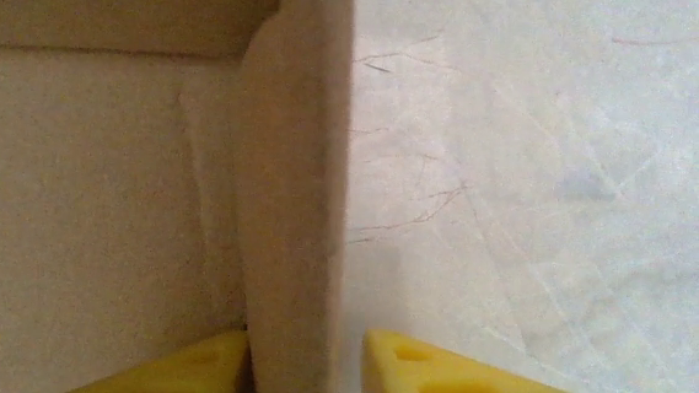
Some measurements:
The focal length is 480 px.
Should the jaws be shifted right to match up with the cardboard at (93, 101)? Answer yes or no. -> No
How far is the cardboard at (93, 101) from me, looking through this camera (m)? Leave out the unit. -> 0.087
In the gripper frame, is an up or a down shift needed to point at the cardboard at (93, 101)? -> up
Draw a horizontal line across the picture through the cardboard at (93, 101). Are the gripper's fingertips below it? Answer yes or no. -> Yes
